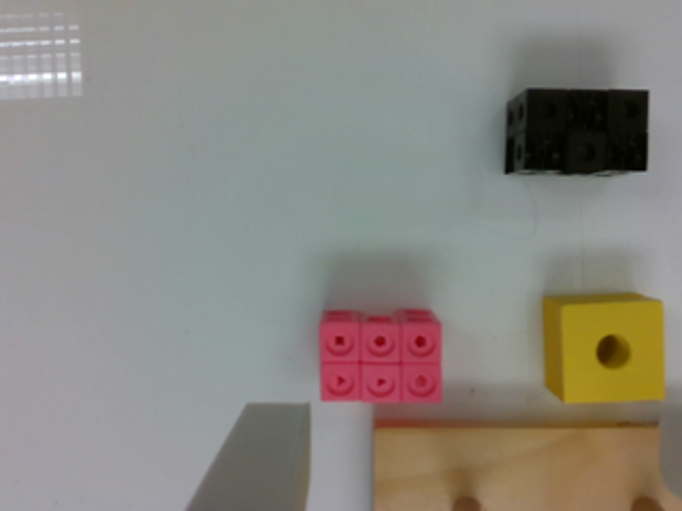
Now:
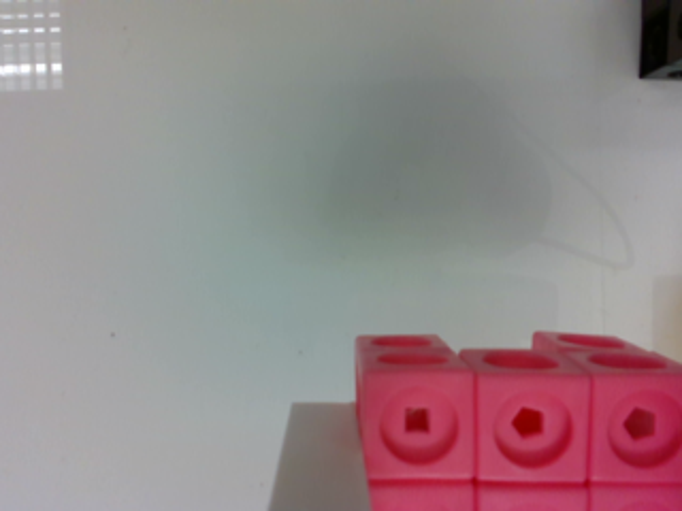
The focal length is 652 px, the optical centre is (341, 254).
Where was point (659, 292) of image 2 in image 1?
[519, 304]
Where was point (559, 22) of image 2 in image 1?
[456, 140]
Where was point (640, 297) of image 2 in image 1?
[507, 307]
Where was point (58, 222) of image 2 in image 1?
[152, 264]
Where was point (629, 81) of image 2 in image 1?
[499, 176]
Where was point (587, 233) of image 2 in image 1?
[474, 268]
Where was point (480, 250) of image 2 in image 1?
[410, 279]
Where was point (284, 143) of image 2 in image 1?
[289, 215]
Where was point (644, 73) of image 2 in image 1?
[507, 172]
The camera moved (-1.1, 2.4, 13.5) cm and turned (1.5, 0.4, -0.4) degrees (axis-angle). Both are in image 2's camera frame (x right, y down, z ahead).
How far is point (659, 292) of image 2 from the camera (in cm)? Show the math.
Match in image 1: (519, 304)
Lens distortion: small
Corrected for the turn = (519, 304) rotated by (-1.5, -0.4, 0.4) degrees = (514, 322)
Disparity in x = 514 - 659 = -145 px
Pixels from centre = 514 - 341 = 173 px
Depth = (focal length * move right - pixels from centre * move ahead) / disparity = (652 * (-1.1) - 173 * 13.5) / (-145) = (-717.2 - 2335.5) / (-145) = -3052.7 / (-145) = 21.1 cm
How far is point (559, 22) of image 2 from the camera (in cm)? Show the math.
Match in image 1: (456, 140)
Lens distortion: small
Corrected for the turn = (456, 140) rotated by (-1.5, -0.4, 0.4) degrees = (452, 158)
Disparity in y = 158 - 22 = 136 px
Pixels from centre = 158 - 254 = -96 px
Depth = (focal length * move down - pixels from centre * move ahead) / disparity = (652 * 2.4 - (-96) * 13.5) / 136 = (1564.8 - (-1296)) / 136 = 2860.8 / 136 = 21.0 cm
